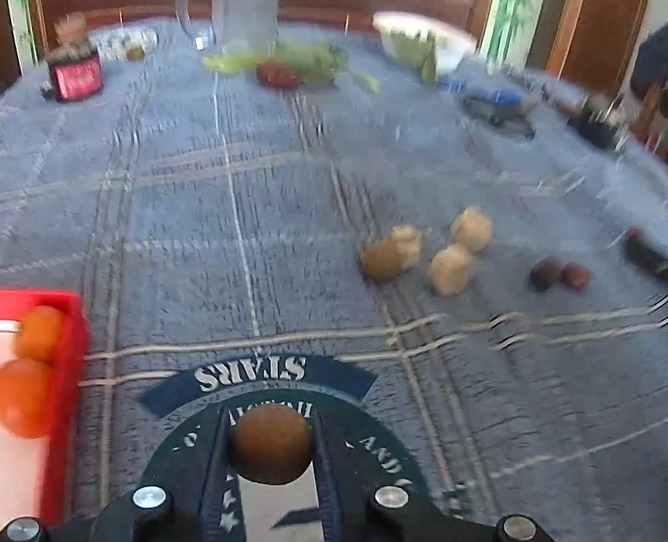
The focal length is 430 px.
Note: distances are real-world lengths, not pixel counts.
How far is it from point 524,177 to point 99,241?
35.0 centimetres

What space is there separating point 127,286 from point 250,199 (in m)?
0.101

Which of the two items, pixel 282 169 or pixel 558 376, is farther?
pixel 282 169

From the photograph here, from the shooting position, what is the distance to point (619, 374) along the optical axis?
220mm

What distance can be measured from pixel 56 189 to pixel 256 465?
0.256 m

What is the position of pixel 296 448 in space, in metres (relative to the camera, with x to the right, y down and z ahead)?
(-0.009, 0.048, 0.108)

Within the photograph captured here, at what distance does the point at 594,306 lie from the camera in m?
0.260

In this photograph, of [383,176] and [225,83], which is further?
[225,83]

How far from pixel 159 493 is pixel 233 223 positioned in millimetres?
196

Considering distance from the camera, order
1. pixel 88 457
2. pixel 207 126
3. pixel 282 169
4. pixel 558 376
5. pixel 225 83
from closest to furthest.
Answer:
pixel 88 457 < pixel 558 376 < pixel 282 169 < pixel 207 126 < pixel 225 83

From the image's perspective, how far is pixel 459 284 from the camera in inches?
9.33

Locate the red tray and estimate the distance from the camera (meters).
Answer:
(65, 392), 0.138 meters

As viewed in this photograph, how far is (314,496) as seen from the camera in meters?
0.149

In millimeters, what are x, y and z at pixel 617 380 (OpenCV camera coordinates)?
(179, 61, 216)

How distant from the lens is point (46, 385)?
131 mm

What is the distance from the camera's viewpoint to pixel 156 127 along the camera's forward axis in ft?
1.070

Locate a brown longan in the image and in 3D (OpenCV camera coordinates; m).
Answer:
[271,445], at (-0.016, 0.046, 0.106)

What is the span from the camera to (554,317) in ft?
0.797

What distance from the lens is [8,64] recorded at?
3.402 feet
